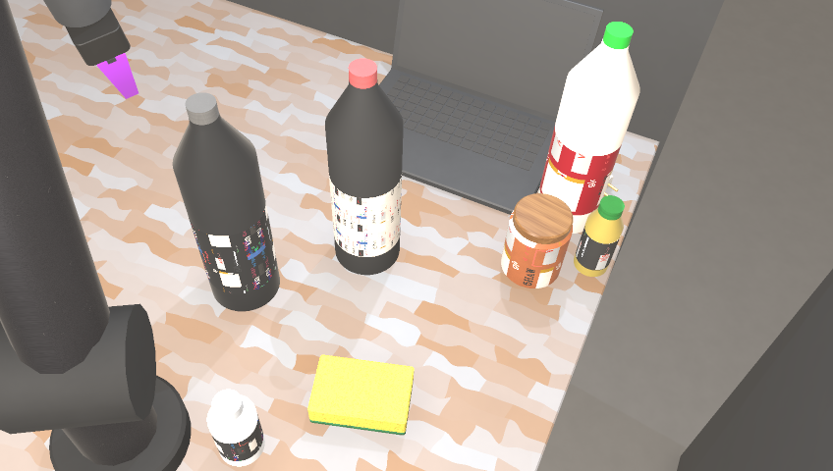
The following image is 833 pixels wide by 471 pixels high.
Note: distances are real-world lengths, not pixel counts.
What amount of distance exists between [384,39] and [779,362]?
910 millimetres

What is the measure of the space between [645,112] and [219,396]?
32.51 inches

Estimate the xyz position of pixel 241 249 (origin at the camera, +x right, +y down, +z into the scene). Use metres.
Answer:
(-0.201, 0.016, 0.848)

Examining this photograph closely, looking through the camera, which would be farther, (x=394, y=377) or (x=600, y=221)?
(x=600, y=221)

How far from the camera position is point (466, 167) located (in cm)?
110.0

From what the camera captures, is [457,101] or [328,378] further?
[457,101]

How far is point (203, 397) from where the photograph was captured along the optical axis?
2.848ft

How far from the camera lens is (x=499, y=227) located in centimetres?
104.6

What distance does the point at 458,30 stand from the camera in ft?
3.778

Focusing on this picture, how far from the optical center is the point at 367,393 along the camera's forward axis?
84.3cm

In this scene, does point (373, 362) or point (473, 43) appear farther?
point (473, 43)

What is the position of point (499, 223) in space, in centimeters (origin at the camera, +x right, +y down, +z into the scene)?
(11.8, -1.7, 105.1)

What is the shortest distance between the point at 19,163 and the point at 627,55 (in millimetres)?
630

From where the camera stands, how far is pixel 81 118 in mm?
1152

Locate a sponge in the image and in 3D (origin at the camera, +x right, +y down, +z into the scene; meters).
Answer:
(361, 394), at (-0.062, 0.181, 0.842)

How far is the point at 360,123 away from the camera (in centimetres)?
79.2

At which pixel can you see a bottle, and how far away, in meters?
(600,237), 0.934 meters

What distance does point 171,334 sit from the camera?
920mm

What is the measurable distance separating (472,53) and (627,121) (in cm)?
34.8
